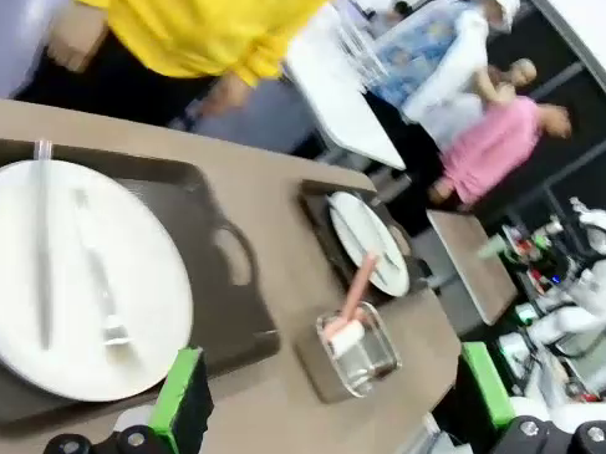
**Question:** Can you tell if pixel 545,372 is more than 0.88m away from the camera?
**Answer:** Yes.

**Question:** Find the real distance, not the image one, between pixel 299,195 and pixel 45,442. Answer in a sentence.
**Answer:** A string stretched from pixel 299,195 to pixel 45,442 would measure 0.65m.

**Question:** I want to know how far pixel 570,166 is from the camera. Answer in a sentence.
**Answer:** The camera sees pixel 570,166 at a depth of 3.50m.

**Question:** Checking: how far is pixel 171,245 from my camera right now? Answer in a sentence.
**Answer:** The camera sees pixel 171,245 at a depth of 0.51m.

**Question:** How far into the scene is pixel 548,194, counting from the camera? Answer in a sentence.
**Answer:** Pixel 548,194 is at a depth of 3.64m.

